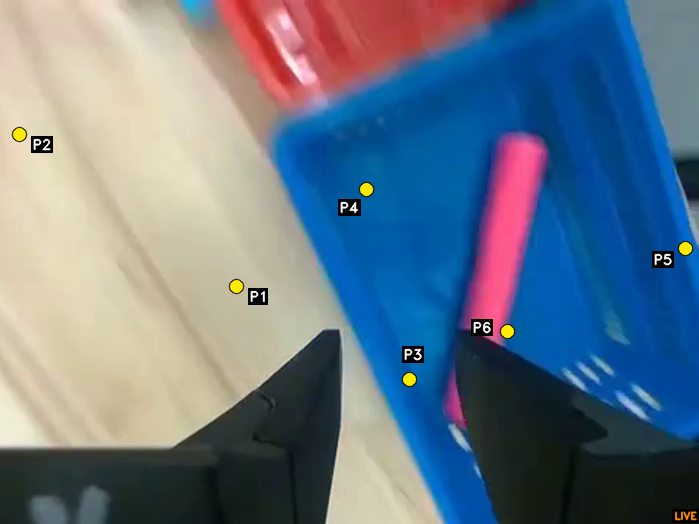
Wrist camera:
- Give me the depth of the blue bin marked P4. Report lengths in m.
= 0.19
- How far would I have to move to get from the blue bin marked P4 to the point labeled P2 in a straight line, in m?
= 0.13
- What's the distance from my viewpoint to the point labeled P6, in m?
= 0.21
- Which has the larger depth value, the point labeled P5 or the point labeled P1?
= point labeled P1
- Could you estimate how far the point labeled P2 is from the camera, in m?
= 0.18
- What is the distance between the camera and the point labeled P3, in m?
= 0.21
